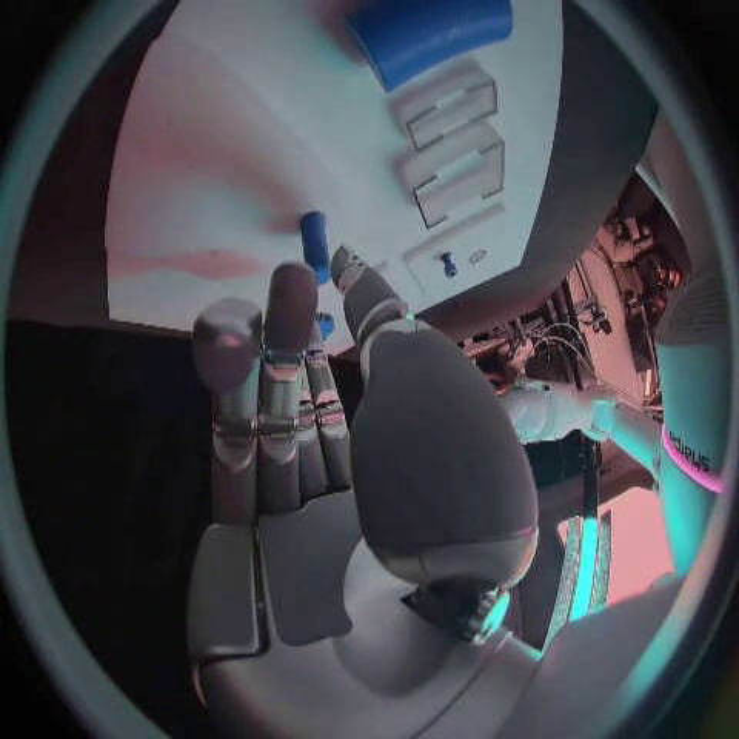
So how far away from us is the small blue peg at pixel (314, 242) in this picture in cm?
11.5 centimeters

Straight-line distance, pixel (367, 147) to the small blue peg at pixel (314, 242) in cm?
5.6 centimeters

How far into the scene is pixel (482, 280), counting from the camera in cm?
29.0 centimeters

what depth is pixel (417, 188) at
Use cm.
11.0 centimeters

